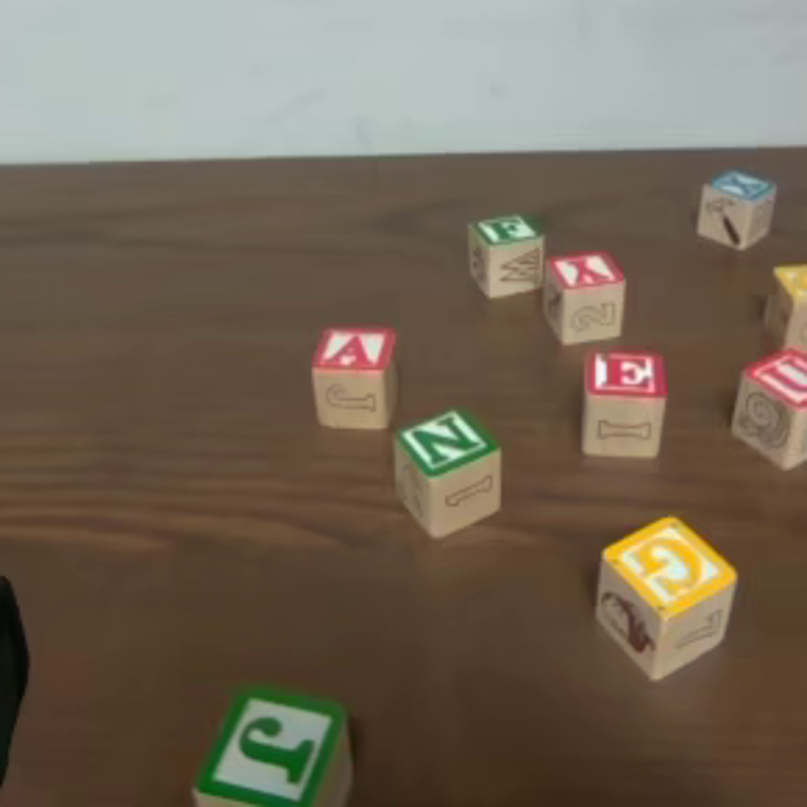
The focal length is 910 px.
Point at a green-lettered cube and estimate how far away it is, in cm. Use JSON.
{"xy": [449, 449], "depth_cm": 31.9}
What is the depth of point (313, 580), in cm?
30.9
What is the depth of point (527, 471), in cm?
35.1
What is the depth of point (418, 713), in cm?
26.6
